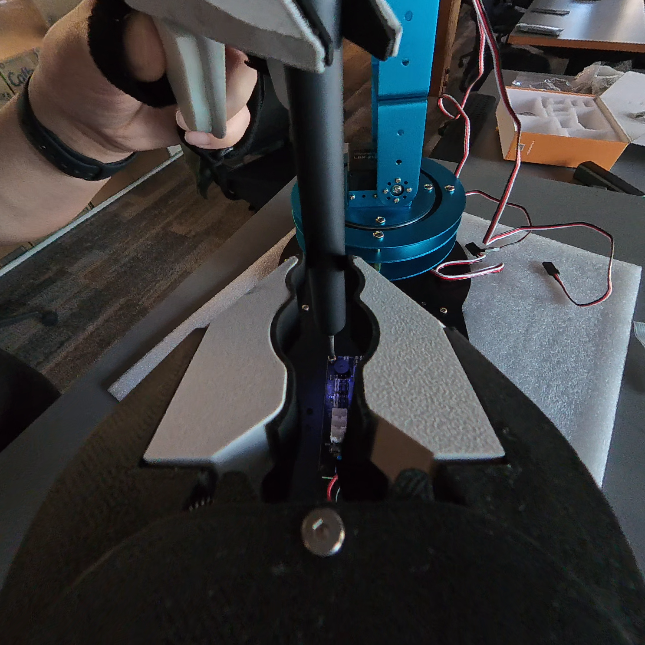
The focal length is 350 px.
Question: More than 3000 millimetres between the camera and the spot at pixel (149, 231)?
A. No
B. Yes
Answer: A

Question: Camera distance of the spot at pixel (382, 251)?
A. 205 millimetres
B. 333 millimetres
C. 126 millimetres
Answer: A

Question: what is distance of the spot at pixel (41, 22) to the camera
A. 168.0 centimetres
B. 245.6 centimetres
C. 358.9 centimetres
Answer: A

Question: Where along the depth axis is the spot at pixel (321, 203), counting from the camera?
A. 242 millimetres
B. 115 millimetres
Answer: B

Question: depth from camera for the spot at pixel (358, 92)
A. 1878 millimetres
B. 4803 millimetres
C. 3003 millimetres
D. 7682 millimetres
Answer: C

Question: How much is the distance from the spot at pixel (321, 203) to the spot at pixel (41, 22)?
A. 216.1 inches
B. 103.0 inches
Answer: B

